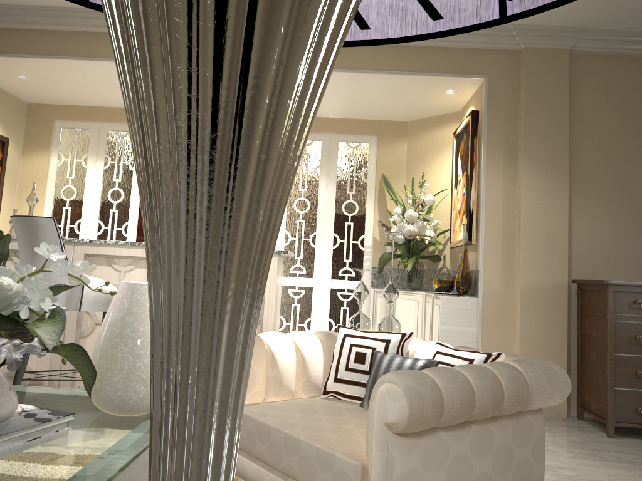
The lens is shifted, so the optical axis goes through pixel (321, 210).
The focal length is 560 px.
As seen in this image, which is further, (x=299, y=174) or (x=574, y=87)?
(x=299, y=174)

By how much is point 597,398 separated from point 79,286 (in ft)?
8.95

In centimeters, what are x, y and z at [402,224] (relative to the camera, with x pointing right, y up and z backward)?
(61, -10, -414)

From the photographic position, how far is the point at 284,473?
1.43 meters

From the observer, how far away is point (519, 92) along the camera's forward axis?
11.6 feet

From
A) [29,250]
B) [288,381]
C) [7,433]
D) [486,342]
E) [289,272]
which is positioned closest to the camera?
[7,433]

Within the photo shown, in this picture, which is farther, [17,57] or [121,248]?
[17,57]

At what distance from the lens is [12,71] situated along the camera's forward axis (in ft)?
13.0

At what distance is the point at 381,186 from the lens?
4.59 metres

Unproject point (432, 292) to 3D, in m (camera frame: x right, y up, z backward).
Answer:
(0.76, -0.56, -3.77)

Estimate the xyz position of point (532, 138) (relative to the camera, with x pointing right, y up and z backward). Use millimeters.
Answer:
(1315, 452, -3451)

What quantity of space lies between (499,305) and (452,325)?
0.32m

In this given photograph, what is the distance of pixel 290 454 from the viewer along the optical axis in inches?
55.6

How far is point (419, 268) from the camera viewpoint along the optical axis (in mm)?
4121

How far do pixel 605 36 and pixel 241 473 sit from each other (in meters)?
3.37

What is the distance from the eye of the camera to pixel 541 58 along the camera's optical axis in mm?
3508

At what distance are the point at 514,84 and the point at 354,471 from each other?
2.95m

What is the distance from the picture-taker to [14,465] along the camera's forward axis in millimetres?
6323

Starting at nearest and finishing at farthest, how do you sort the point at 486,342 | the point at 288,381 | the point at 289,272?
the point at 288,381, the point at 486,342, the point at 289,272

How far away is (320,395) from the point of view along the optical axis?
1.91 metres

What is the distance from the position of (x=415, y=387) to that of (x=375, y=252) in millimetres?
3367

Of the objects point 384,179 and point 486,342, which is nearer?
point 486,342

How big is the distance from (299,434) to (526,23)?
119 inches
